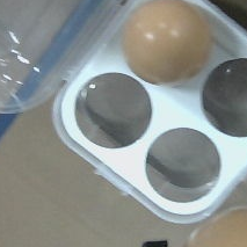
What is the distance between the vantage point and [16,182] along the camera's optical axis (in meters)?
0.336

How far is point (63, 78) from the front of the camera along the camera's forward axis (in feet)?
0.905

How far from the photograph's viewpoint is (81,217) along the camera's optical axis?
333mm

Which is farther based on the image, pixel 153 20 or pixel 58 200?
pixel 58 200

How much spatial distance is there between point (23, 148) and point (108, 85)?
82mm

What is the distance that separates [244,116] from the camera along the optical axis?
278 millimetres

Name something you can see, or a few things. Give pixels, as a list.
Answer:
- small clear egg box [177, 125]

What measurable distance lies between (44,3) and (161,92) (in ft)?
0.283

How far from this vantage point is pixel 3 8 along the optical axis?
30.6 cm

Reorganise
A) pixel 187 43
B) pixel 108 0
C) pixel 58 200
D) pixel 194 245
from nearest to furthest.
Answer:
pixel 194 245, pixel 187 43, pixel 108 0, pixel 58 200

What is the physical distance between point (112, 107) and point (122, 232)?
0.287ft

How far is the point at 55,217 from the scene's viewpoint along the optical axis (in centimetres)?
33.7

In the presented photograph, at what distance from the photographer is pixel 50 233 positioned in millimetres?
341

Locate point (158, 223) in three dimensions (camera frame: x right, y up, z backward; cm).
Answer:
(2.1, -5.9, -32.3)

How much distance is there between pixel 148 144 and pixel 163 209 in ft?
0.117

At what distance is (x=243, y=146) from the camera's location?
0.871 feet

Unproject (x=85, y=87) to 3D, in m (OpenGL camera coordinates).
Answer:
(-0.019, 0.018, -0.274)

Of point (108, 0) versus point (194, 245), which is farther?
point (108, 0)
